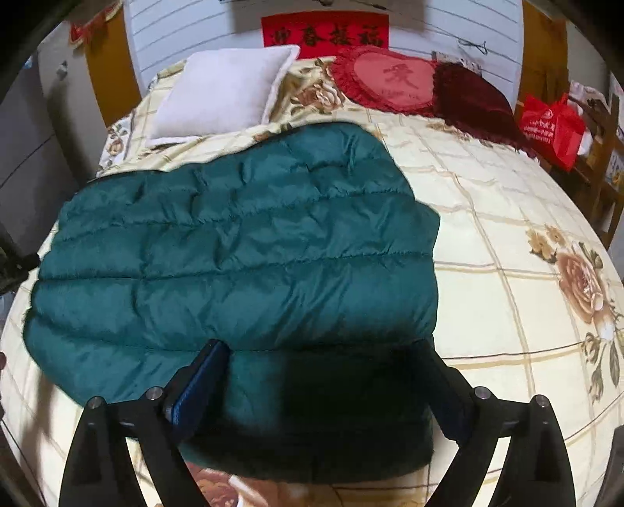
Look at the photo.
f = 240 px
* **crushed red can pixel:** not found
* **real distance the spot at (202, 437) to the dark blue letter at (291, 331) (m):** not in view
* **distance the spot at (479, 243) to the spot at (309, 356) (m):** 0.24
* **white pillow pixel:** (222, 94)
